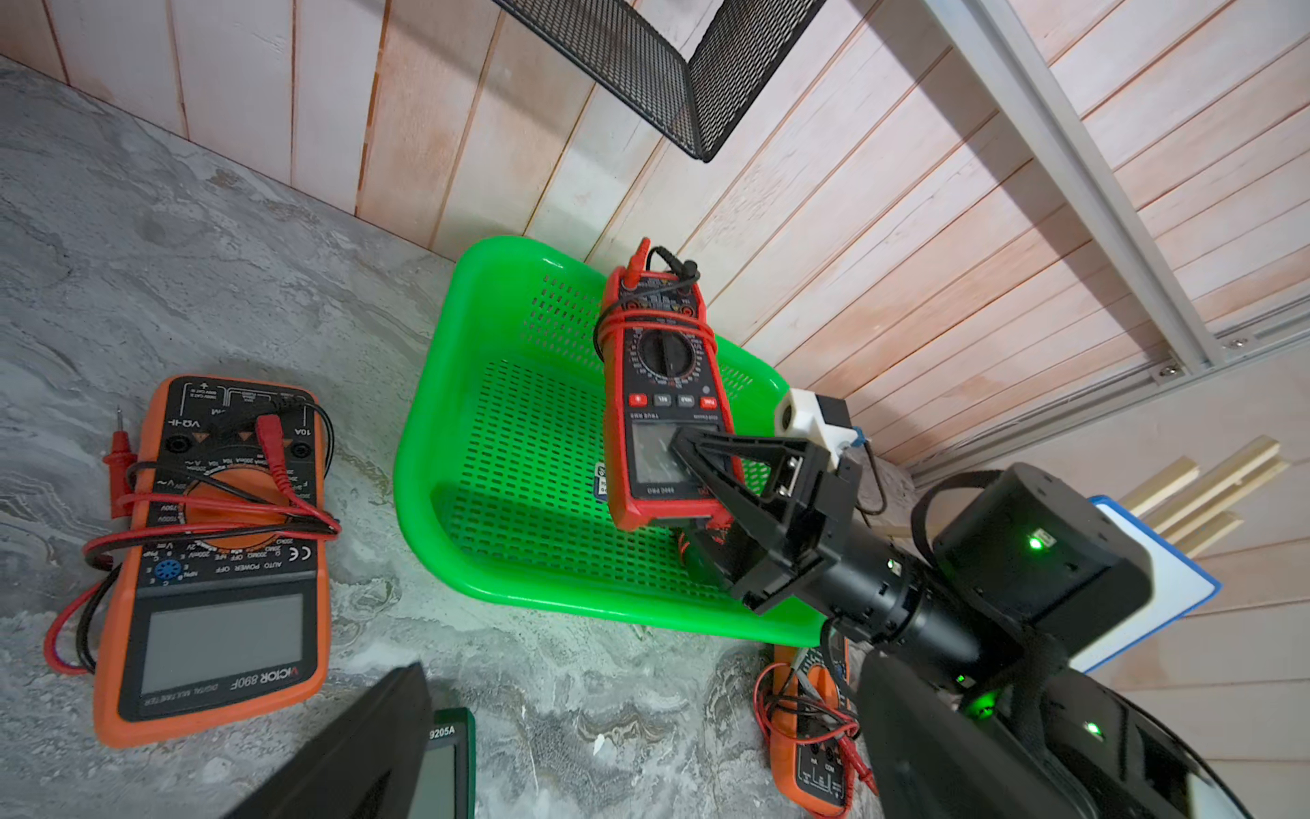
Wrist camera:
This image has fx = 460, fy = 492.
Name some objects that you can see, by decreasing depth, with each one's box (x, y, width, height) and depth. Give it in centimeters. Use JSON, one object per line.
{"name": "green plastic basket", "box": [394, 238, 428, 408], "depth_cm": 37.9}
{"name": "orange multimeter", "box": [93, 376, 237, 371], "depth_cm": 21.1}

